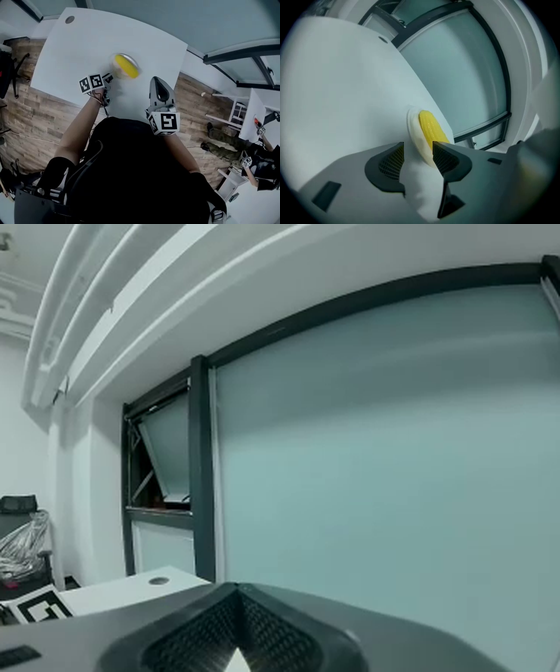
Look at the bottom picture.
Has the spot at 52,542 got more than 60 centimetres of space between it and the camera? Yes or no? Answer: Yes
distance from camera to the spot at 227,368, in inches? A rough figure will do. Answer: 44 inches
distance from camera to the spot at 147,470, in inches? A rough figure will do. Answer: 59 inches
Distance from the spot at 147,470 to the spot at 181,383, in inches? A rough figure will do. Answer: 30 inches
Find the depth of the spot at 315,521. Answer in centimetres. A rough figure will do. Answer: 82 centimetres
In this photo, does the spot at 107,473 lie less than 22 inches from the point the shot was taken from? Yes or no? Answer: No
